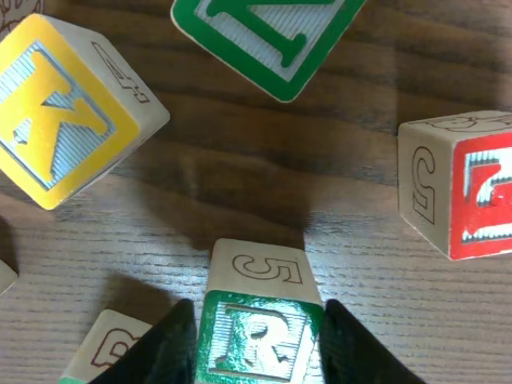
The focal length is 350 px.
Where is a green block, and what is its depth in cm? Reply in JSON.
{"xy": [258, 330], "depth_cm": 8.6}
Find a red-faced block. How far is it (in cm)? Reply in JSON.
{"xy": [488, 161], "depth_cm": 7.7}
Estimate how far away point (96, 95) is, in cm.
7.1
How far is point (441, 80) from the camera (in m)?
0.10
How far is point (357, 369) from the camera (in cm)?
6.1
